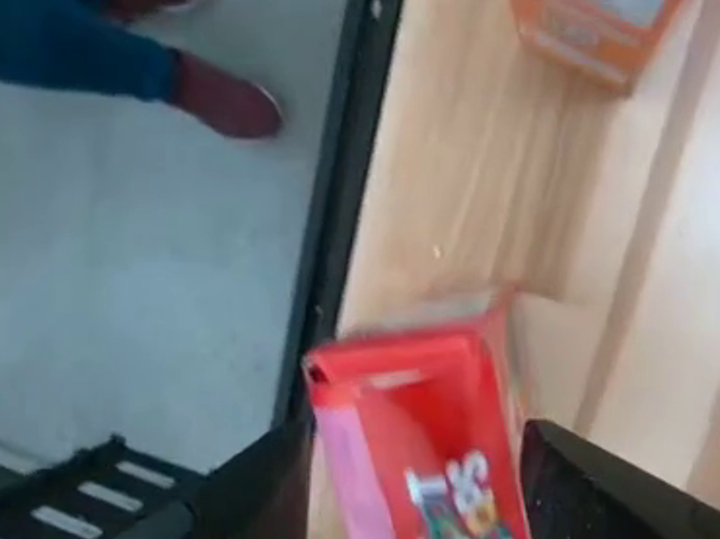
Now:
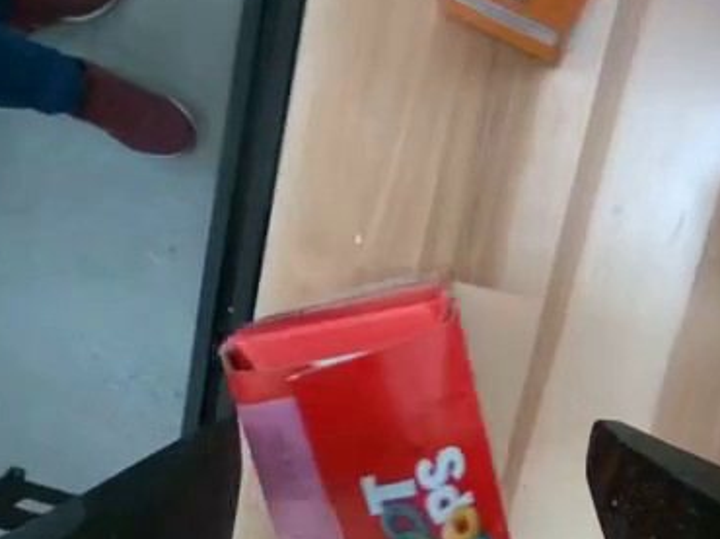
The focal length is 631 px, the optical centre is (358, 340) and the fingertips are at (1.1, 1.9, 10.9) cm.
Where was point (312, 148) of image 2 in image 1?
[397, 168]
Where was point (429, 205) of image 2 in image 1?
[503, 223]
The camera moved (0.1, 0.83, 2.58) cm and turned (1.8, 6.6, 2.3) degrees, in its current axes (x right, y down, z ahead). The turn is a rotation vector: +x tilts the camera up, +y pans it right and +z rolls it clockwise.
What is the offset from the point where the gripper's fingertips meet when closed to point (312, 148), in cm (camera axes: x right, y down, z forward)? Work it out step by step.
In image 1: (397, 168)
Lens distortion: small
With the camera's turn undone = (397, 168) rotated by (-1.8, -6.6, -2.3) degrees = (318, 189)
Shift in y = 189 − 148 = 41 px
Pixels from centre = 189 − 340 = -151 px
Depth = (focal length × move down − pixels from centre × move ahead) / shift = (631 × 0.83 − (-151) × 2.58) / 41 = (523.73 − (-389.58)) / 41 = 913.31 / 41 = 22.3 cm
Right of the camera = (x − centre x) × depth / focal length = (312 − 358) × 22.3 / 631 = -1.6 cm
Down from the camera = (y − centre y) × depth / focal length = (148 − 340) × 22.3 / 631 = -6.8 cm
Offset = (right, down, depth) − fingertips = (-1.6, -6.8, 22.3) − (1.1, 1.9, 10.9) = (-2.7, -8.7, 11.4) cm
If I closed now, would that point be between the fingertips? no
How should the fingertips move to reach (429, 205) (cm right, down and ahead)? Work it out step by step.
In image 1: (503, 223)
Lens distortion: small
With the camera's turn undone = (503, 223) rotated by (-1.8, -6.6, -2.3) degrees = (423, 241)
Shift in y = 241 − 205 = 36 px
Pixels from centre = 241 − 340 = -99 px
Depth = (focal length × move down − pixels from centre × move ahead) / shift = (631 × 0.83 − (-99) × 2.58) / 36 = (523.73 − (-255.42)) / 36 = 779.15 / 36 = 21.6 cm
Right of the camera = (x − centre x) × depth / focal length = (429 − 358) × 21.6 / 631 = 2.4 cm
Down from the camera = (y − centre y) × depth / focal length = (205 − 340) × 21.6 / 631 = -4.6 cm
Offset = (right, down, depth) − fingertips = (2.4, -4.6, 21.6) − (1.1, 1.9, 10.9) = (1.3, -6.5, 10.7) cm
If I closed now, would that point be between the fingertips? no
